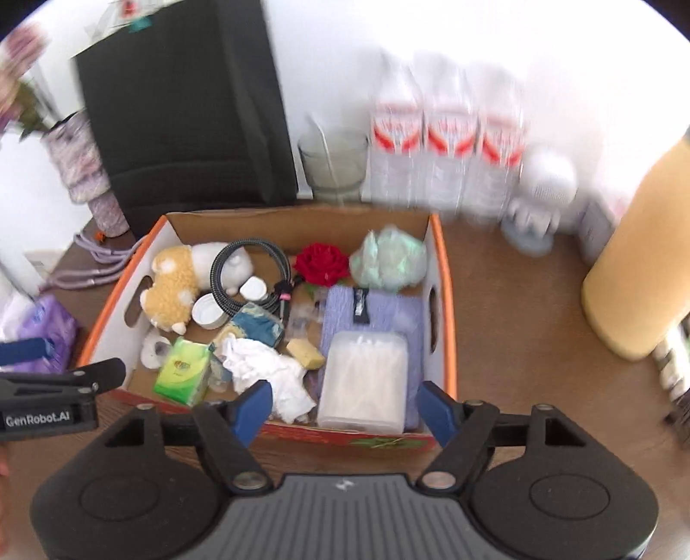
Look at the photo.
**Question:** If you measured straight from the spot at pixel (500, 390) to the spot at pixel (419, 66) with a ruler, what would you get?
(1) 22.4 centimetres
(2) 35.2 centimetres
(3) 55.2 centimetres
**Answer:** (2) 35.2 centimetres

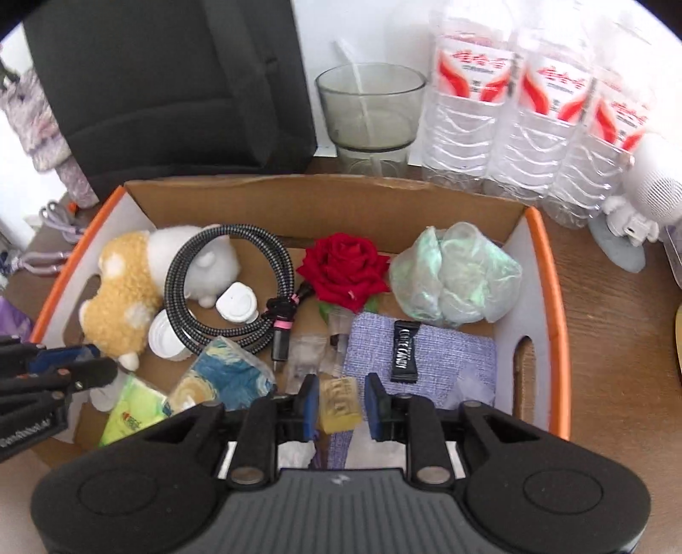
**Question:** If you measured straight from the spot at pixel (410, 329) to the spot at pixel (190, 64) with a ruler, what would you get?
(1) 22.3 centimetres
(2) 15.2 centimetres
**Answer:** (1) 22.3 centimetres

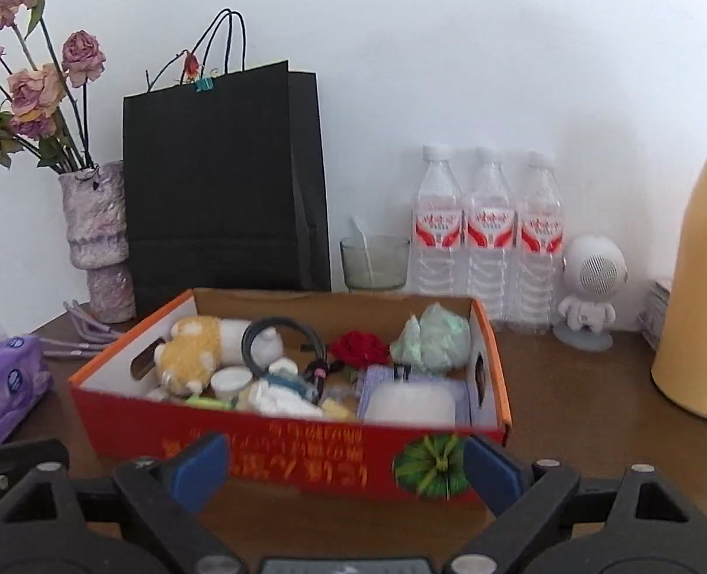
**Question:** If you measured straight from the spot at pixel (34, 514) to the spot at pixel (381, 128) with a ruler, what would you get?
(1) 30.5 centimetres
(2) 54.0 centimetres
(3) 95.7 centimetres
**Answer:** (2) 54.0 centimetres

